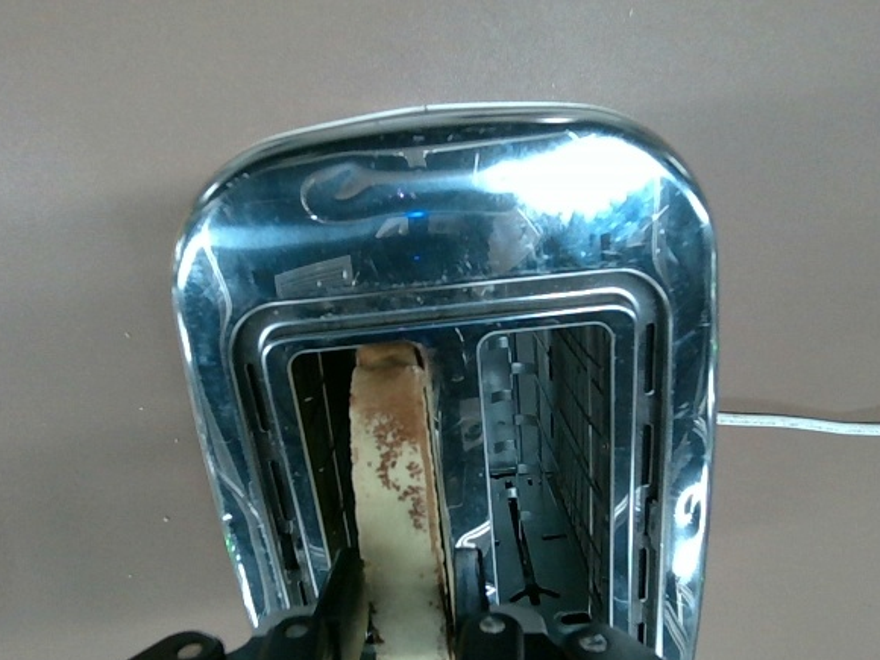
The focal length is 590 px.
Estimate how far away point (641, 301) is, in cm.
15.4
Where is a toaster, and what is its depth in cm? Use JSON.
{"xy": [527, 242], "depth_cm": 14.5}
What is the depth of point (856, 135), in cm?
31.1
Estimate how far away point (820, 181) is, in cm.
31.9
